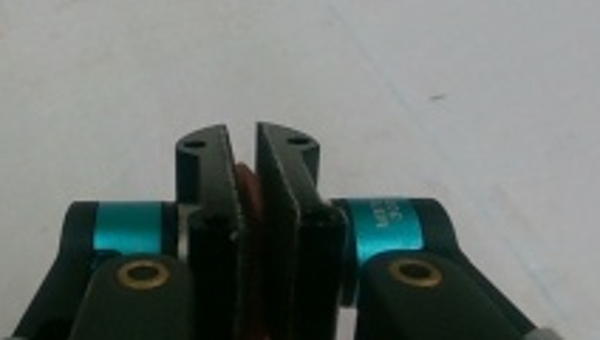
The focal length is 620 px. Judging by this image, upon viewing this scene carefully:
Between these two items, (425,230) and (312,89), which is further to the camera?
(312,89)

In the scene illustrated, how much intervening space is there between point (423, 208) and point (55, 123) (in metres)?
0.144

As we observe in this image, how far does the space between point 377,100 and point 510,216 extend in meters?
0.056

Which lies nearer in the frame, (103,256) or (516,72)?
(103,256)

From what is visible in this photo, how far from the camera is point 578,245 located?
0.642ft

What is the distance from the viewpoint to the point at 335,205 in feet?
0.309

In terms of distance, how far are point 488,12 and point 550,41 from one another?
0.024 meters

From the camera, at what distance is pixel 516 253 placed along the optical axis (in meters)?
0.191

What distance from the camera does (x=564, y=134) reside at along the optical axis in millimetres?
218

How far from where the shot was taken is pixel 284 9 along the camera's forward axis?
237 millimetres

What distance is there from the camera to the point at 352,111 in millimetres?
214

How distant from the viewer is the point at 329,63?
0.225m

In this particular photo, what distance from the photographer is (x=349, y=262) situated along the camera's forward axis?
8.8 cm

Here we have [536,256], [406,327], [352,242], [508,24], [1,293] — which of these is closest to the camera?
[406,327]

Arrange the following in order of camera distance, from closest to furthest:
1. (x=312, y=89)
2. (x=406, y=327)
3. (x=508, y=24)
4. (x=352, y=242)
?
1. (x=406, y=327)
2. (x=352, y=242)
3. (x=312, y=89)
4. (x=508, y=24)

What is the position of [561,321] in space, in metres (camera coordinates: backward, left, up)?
(-0.181, -0.069, -0.041)

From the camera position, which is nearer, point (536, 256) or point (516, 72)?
point (536, 256)

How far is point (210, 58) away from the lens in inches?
8.65

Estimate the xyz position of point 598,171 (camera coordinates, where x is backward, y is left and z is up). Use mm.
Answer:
(-211, -90, -1)

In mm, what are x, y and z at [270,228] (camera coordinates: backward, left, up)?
(-100, 5, -9)

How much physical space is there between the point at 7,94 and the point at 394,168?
0.435 ft

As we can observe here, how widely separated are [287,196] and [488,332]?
34mm

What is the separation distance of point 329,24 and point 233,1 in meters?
0.037
